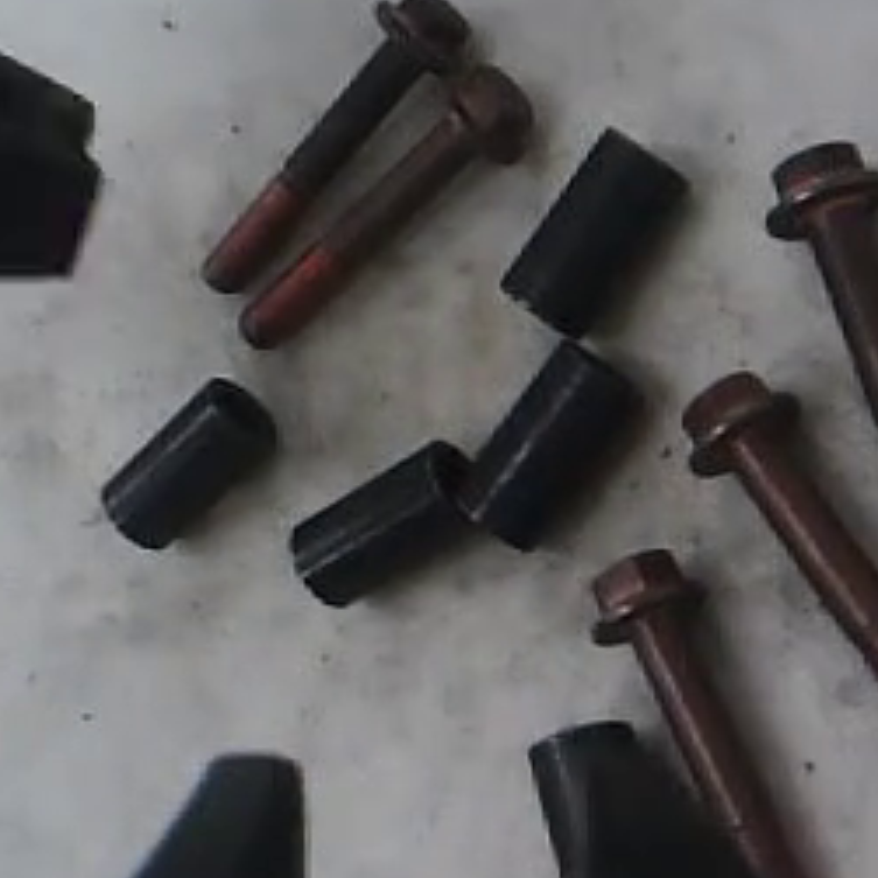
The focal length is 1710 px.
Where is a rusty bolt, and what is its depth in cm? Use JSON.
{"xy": [425, 40], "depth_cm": 32.0}
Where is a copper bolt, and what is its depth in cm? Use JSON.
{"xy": [641, 599], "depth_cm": 26.8}
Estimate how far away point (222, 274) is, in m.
0.348
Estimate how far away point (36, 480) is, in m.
0.372
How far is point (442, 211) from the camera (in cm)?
32.6
